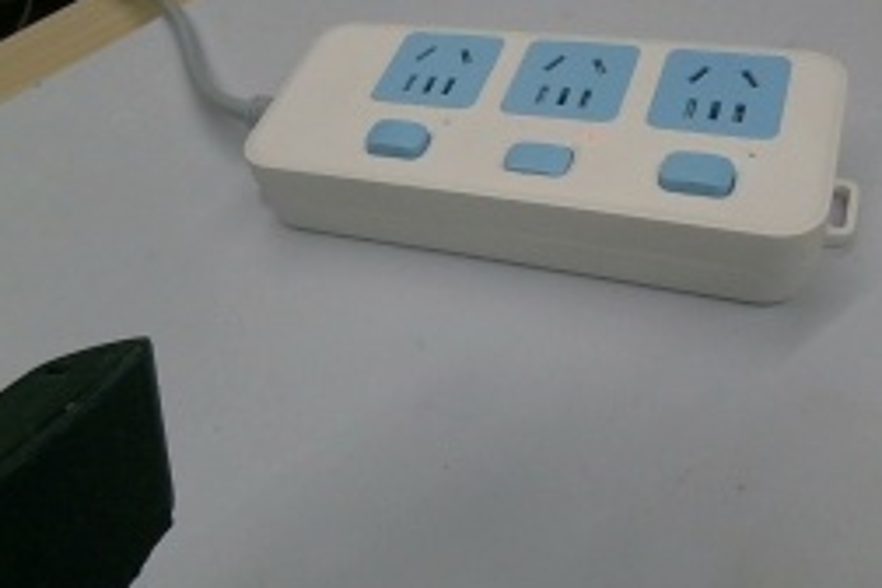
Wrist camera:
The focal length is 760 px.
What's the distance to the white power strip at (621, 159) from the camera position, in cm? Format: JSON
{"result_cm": 20.0}

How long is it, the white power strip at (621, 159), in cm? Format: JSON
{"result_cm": 16.3}

